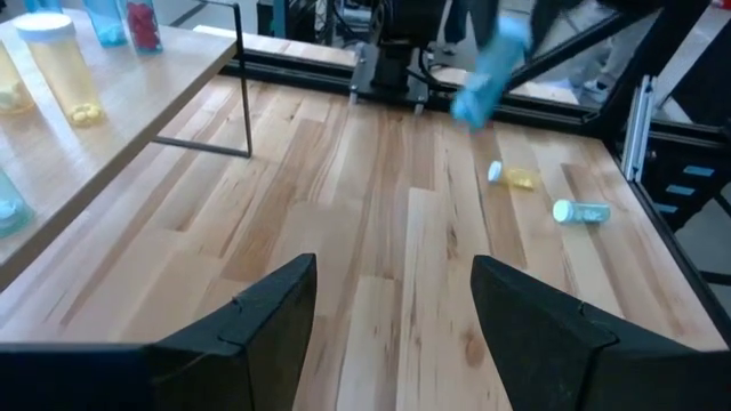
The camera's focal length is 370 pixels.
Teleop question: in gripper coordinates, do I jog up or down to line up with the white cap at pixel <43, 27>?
up
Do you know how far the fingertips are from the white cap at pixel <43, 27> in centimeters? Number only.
24.0
